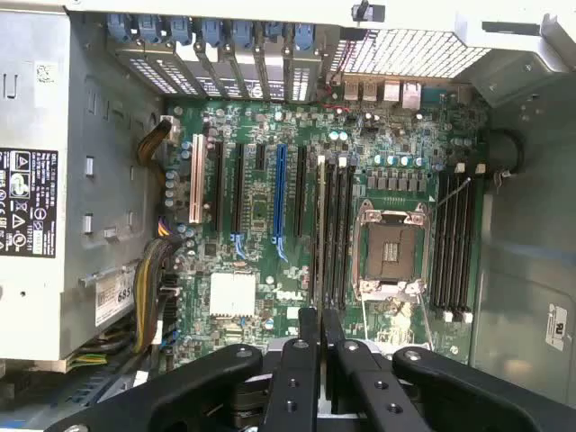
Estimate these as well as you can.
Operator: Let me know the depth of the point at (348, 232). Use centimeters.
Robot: 35.6 centimetres
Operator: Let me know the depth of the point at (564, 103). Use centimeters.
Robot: 26.0 centimetres
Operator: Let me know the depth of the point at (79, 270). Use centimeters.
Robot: 22.9 centimetres
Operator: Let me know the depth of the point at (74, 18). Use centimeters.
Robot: 20.7 centimetres
